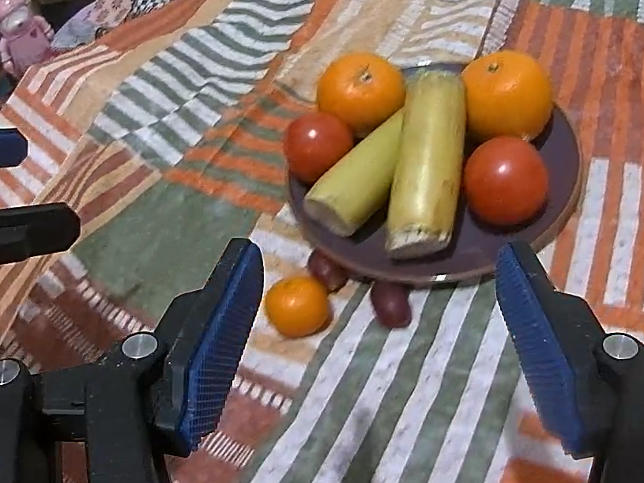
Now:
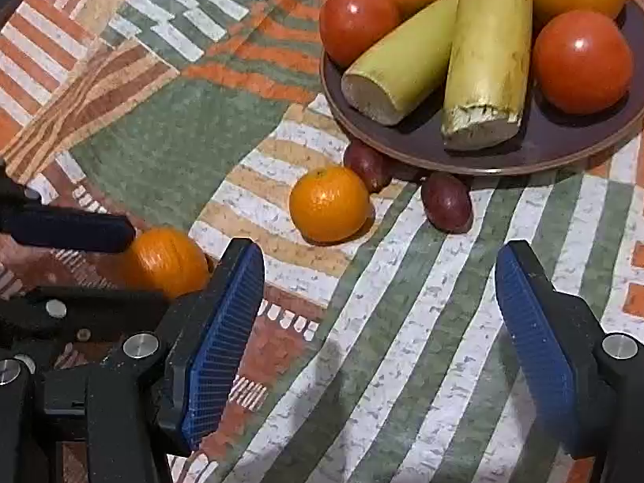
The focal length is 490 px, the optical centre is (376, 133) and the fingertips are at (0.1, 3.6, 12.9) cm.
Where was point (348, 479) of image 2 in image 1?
out of view
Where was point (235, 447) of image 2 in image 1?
out of view
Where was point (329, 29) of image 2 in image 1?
[291, 152]
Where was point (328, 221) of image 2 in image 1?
[296, 320]
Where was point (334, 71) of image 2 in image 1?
[298, 185]
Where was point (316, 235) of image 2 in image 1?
[287, 330]
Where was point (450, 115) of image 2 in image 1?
[391, 235]
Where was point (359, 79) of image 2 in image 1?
[318, 203]
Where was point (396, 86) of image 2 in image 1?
[348, 208]
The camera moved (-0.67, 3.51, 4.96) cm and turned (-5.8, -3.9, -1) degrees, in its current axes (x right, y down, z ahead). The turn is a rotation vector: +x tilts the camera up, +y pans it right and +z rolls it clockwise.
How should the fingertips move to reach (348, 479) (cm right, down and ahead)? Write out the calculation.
In image 1: out of view, so can't triangulate
Estimated depth ≈ 12.9 cm
Right of the camera ≈ -0.9 cm
Down from the camera ≈ 11.2 cm
From the fingertips = (right, down, depth) − fingertips = (-0.9, 11.2, 12.9) − (0.1, 3.6, 12.9) = (-1.0, 7.6, 0.0) cm
Between the fingers? no
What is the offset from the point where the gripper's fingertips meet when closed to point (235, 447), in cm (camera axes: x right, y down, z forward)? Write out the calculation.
In image 1: out of view, so can't triangulate
Estimated depth ≈ 13.8 cm
Right of the camera ≈ -4.9 cm
Down from the camera ≈ 10.8 cm
From the fingertips = (right, down, depth) − fingertips = (-4.9, 10.8, 13.8) − (0.1, 3.6, 12.9) = (-5.0, 7.2, 0.9) cm
Between the fingers? no
